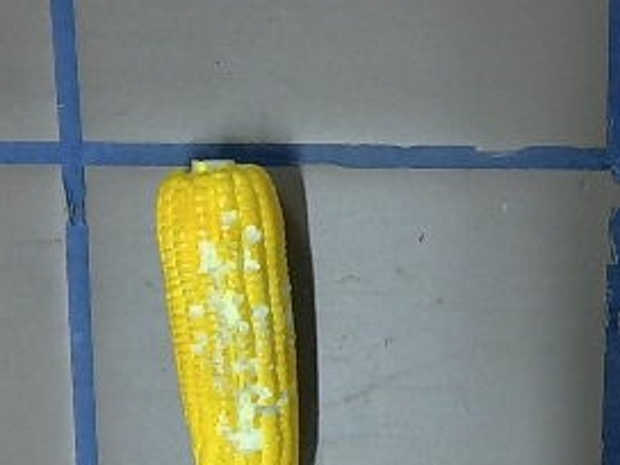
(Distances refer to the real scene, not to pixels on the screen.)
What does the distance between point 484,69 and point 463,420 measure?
15.8 cm

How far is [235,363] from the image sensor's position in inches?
17.29

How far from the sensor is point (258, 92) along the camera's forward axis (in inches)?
18.30

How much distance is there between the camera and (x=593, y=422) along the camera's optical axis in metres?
0.463

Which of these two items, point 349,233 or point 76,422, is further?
point 76,422

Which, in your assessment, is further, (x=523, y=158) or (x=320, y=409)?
(x=320, y=409)

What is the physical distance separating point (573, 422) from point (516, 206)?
0.102 metres

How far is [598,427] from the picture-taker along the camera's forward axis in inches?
18.22

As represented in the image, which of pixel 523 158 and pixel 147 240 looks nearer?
pixel 523 158

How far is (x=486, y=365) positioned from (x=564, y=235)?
0.225ft

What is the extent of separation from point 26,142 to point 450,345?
0.206m

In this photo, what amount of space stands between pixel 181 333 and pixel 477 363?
0.129m

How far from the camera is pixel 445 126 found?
45.2cm

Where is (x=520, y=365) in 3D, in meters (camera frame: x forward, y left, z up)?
(0.464, -0.094, -0.060)

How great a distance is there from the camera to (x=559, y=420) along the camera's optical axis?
1.527 ft

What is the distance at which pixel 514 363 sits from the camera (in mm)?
465

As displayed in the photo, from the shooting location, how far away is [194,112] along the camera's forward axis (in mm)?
471

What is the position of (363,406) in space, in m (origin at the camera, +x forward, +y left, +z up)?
(0.481, -0.024, -0.079)

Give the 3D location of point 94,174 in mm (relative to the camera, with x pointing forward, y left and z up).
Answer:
(484, 93, 26)

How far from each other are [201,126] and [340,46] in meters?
0.070

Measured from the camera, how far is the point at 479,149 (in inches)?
17.76
